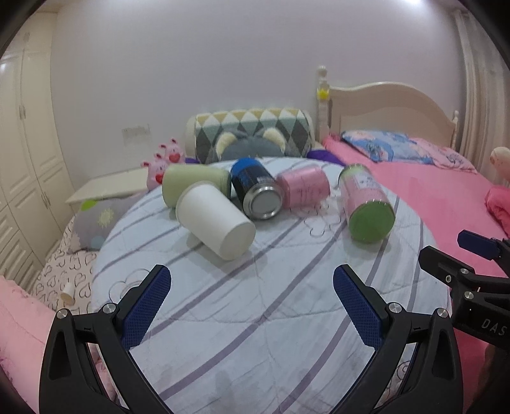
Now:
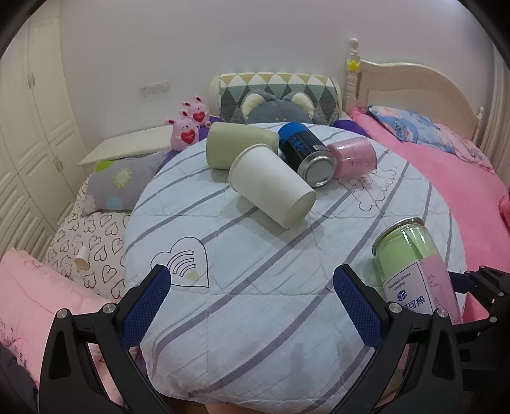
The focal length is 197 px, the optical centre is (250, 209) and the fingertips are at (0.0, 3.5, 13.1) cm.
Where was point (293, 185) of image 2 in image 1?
[226, 218]
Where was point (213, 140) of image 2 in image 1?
[168, 182]
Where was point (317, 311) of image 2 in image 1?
[251, 339]
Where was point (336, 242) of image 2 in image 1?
[278, 271]
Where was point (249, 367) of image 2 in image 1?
[181, 387]
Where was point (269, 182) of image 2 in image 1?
[205, 217]
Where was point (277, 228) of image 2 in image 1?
[219, 260]
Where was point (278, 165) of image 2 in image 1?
[216, 200]
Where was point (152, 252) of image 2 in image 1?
[111, 282]
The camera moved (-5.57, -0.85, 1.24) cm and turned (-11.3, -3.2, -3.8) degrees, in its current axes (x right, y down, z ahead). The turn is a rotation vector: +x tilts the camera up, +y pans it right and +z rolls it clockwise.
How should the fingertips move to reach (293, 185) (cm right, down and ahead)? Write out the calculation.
In image 1: (226, 218)
Lens distortion: small
Without the rotation = (226, 218) rotated by (11.3, 3.2, 3.8) degrees = (238, 178)
Shift in x = 238 − 293 = -55 px
Pixels from centre = 238 − 250 = -12 px
Depth = (focal length × move right − pixels from centre × move ahead) ÷ shift = (197 × (-5.57) − (-12) × 1.24) ÷ (-55) = (-1097.29 − (-14.88)) ÷ (-55) = -1082.41 ÷ (-55) = 19.7 cm
Right of the camera = (x − centre x) × depth ÷ focal length = (293 − 250) × 19.7 ÷ 197 = 4.3 cm
Down from the camera = (y − centre y) × depth ÷ focal length = (185 − 209) × 19.7 ÷ 197 = -2.4 cm
From the fingertips = (right, down, depth) − fingertips = (4.3, -2.4, 19.7) − (0.0, 3.5, 13.1) = (4.3, -5.9, 6.6) cm
If I closed now, would that point be between the fingertips? no
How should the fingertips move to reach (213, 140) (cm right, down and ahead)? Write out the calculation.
In image 1: (168, 182)
Lens distortion: too large to triangulate
Depth ≈ 26.8 cm
Right of the camera ≈ -5.3 cm
Down from the camera ≈ -10.0 cm
From the fingertips = (right, down, depth) − fingertips = (-5.3, -10.0, 26.8) − (0.0, 3.5, 13.1) = (-5.3, -13.5, 13.7) cm
If I closed now, would that point be between the fingertips? no
